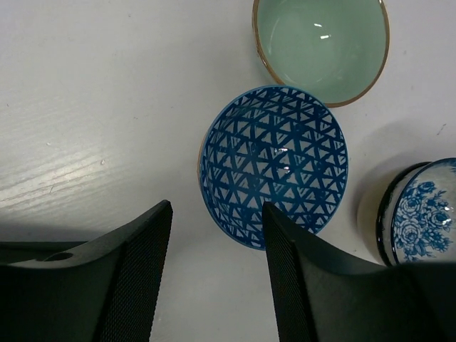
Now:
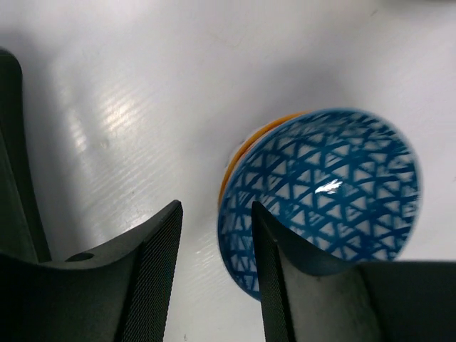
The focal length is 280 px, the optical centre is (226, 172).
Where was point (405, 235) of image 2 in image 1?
moved
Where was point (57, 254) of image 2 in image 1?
out of view
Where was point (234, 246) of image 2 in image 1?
moved
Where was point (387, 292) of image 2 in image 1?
on the gripper
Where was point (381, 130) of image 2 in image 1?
moved
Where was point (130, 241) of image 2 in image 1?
on the gripper
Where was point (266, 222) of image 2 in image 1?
on the gripper
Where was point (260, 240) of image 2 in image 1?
on the gripper
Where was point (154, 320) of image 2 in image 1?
on the gripper
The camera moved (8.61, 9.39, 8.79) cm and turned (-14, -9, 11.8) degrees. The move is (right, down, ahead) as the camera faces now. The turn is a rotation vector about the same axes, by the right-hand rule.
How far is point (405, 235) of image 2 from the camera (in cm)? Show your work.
In image 1: it moved, so can't triangulate
Depth ≈ 15.9 cm
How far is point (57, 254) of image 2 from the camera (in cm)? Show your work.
In image 1: out of view, so can't triangulate
Depth ≈ 20.7 cm
